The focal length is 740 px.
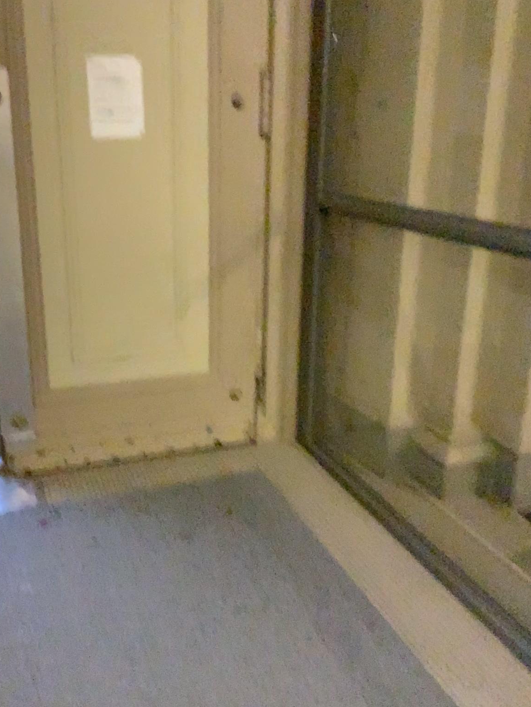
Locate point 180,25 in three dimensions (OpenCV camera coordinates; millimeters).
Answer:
(-328, -1265, 2780)

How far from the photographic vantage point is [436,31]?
2.65 metres

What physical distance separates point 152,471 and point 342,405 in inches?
35.1

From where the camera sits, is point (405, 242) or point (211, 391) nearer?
point (405, 242)

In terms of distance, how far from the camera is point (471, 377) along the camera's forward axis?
292 centimetres

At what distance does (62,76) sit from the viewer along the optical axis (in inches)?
105

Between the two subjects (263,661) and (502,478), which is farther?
(502,478)

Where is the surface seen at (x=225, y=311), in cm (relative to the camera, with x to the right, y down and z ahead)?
(-17, -18, 317)

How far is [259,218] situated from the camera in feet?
10.3

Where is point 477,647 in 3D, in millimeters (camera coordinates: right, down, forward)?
(619, 858, 2192)

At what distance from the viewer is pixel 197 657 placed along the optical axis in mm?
2112

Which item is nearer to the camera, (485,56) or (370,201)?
(485,56)

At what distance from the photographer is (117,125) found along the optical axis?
2800mm

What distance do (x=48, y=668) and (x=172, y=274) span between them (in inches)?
62.1

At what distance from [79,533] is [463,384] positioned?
159 cm

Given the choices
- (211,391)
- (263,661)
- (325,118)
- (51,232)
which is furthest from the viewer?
(211,391)

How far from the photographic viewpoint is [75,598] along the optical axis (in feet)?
7.76

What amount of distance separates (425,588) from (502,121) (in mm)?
1669

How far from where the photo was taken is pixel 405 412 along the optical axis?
3.12 meters

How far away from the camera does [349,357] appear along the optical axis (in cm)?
327

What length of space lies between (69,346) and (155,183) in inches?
29.4

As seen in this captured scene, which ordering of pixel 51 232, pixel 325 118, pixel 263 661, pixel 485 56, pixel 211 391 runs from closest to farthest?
pixel 263 661 → pixel 485 56 → pixel 51 232 → pixel 325 118 → pixel 211 391

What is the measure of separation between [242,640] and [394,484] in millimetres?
1171
